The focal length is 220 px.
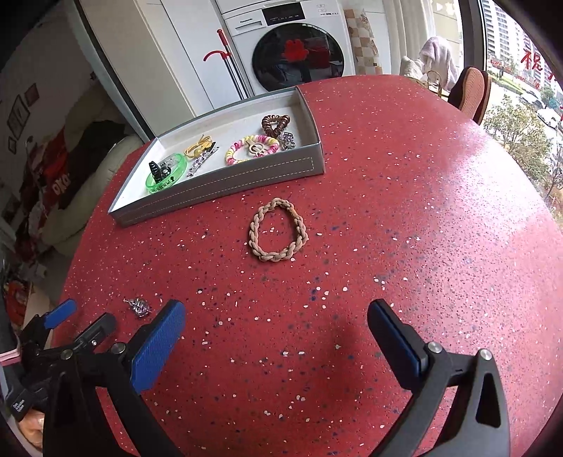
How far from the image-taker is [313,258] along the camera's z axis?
160 mm

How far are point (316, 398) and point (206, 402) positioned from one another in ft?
0.258

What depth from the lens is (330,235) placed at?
0.547ft

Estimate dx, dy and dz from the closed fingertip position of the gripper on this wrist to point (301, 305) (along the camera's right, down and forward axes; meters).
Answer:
(0.016, 0.008, 0.014)

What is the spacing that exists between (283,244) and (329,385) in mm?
112

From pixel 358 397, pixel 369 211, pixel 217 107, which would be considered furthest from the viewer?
pixel 217 107

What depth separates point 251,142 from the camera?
0.255 metres

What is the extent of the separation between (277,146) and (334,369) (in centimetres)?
22.8

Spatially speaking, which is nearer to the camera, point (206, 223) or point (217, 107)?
point (206, 223)

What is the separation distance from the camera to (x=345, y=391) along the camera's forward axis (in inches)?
4.05

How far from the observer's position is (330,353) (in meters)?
0.119

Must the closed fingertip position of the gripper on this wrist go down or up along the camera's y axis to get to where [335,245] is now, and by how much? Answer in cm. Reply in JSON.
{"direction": "up", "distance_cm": 3.2}

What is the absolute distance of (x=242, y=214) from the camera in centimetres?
20.6

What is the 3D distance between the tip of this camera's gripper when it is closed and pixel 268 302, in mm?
24

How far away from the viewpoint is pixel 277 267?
164 millimetres

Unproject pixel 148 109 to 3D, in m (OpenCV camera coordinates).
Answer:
(-0.625, -0.646, 0.786)

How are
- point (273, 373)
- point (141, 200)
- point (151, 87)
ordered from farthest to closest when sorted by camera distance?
point (151, 87) > point (141, 200) > point (273, 373)

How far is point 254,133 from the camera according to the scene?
288mm

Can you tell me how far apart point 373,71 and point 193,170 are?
1291mm

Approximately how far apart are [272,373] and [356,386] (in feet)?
0.178

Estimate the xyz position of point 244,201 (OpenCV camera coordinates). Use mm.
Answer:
(-32, -39, 216)

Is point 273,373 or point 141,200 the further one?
point 141,200

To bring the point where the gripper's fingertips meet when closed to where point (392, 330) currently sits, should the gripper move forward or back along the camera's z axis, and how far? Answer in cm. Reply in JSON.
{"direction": "back", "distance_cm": 5.1}

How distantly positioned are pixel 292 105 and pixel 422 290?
0.341 meters

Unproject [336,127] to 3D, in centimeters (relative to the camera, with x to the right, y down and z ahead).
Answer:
(8.0, -14.9, 25.2)

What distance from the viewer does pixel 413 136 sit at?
20.7 centimetres

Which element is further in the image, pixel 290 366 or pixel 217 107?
pixel 217 107
